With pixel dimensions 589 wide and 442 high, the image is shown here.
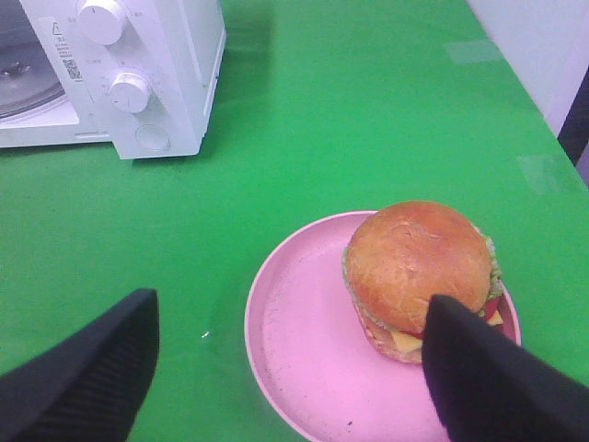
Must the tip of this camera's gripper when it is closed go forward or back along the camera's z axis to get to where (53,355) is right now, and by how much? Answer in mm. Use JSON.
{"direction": "back", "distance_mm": 39}

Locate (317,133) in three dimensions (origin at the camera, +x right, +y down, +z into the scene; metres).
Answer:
(0.027, -0.085, 0.556)

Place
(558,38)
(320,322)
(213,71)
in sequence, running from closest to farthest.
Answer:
(320,322) → (558,38) → (213,71)

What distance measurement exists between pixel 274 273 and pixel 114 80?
252mm

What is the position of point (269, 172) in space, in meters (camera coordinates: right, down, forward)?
(-0.029, -0.035, 0.517)

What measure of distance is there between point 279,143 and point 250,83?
0.143 metres

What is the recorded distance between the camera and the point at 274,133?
22.24 inches

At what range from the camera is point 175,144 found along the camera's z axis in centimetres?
51.9

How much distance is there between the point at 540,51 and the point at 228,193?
1.358ft

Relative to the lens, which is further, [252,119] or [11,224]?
[252,119]

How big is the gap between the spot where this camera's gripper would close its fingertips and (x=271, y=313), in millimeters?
262

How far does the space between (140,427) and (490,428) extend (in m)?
0.316

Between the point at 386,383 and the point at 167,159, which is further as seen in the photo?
the point at 167,159

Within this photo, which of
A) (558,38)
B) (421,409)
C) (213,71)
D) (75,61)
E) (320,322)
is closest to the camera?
(421,409)

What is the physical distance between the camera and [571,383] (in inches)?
3.22

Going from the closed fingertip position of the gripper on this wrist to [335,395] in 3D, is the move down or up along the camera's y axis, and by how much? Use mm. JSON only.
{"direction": "down", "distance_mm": 106}

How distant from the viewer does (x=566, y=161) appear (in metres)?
0.487

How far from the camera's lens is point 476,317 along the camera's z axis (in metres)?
0.107

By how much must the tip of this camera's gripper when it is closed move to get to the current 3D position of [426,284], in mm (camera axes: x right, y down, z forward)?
(80, 18, 163)

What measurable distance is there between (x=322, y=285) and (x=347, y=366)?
0.072m

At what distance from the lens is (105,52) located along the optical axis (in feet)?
1.437

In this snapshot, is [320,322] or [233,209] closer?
[320,322]

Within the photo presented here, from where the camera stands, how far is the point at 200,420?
1.109ft

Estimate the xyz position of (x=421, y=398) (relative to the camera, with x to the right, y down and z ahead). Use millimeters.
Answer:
(88, 136, 325)

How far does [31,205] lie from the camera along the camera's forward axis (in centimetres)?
51.5

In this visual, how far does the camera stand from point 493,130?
532 mm

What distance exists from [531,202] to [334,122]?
237 mm
